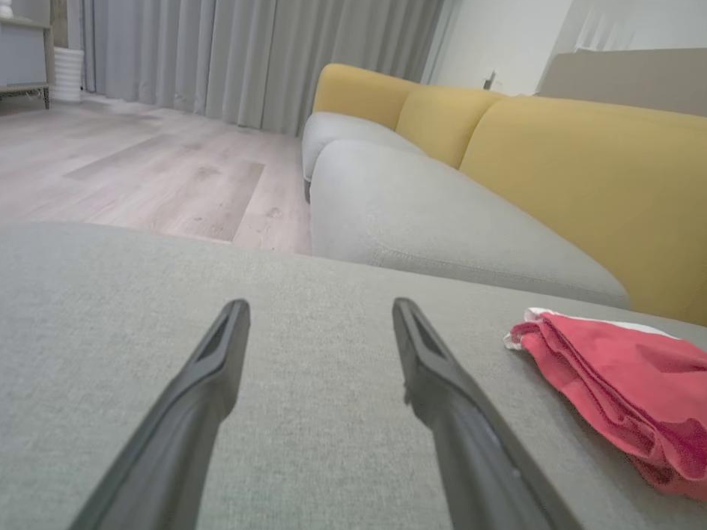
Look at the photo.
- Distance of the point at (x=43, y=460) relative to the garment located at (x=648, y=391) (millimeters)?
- 330 millimeters
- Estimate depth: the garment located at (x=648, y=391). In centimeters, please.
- 23.2 centimeters
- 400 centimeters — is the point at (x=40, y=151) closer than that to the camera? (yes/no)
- yes
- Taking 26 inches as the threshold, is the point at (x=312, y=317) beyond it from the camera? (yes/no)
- no
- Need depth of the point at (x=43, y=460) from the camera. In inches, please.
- 5.6 inches
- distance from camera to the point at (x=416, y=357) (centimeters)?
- 8.4 centimeters
